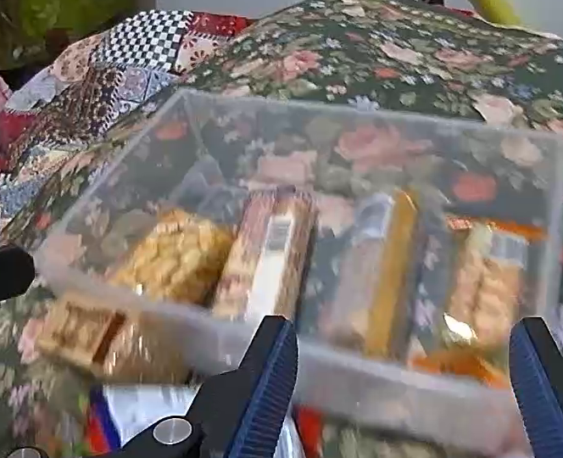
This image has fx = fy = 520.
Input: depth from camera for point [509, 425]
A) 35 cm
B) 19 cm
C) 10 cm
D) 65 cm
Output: B) 19 cm
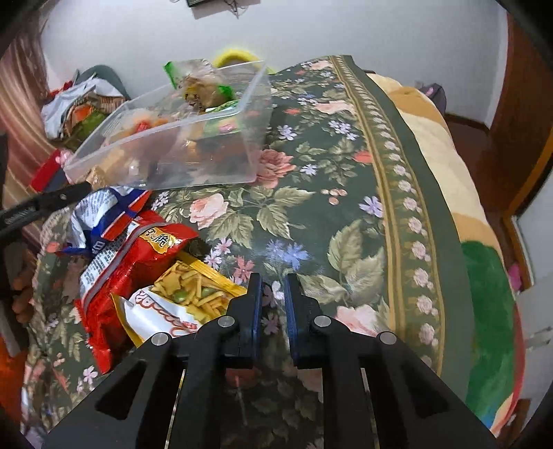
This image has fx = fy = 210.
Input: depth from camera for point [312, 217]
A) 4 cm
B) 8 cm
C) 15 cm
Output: C) 15 cm
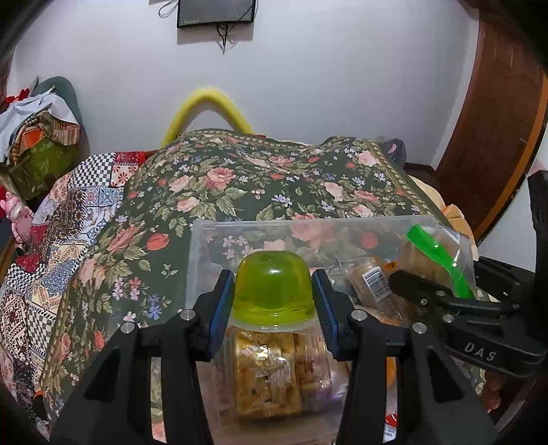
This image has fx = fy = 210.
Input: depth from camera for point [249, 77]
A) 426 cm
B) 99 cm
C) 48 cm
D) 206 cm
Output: B) 99 cm
